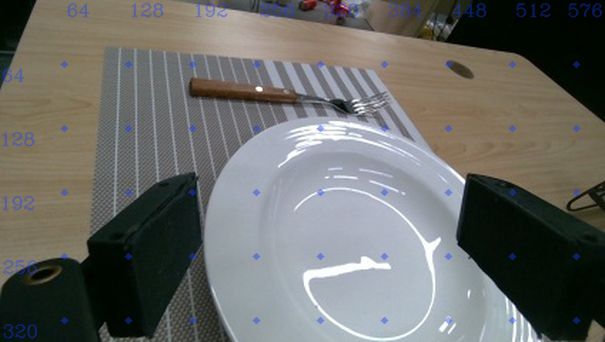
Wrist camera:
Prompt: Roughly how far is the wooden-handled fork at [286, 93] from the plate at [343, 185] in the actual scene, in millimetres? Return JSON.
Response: {"result_mm": 114}

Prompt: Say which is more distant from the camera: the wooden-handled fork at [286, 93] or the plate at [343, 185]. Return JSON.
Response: {"result": "wooden-handled fork"}

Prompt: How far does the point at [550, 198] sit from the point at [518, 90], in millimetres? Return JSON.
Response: {"result_mm": 262}

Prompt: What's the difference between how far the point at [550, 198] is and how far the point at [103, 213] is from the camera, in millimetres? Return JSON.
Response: {"result_mm": 148}

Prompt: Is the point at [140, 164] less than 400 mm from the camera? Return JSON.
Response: {"result": true}

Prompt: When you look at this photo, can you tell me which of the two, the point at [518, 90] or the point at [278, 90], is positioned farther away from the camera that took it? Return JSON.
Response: {"result": "point at [518, 90]"}

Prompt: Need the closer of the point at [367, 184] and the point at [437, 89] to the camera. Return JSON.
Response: {"result": "point at [367, 184]"}

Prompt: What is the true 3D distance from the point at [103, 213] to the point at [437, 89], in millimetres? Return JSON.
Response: {"result_mm": 415}

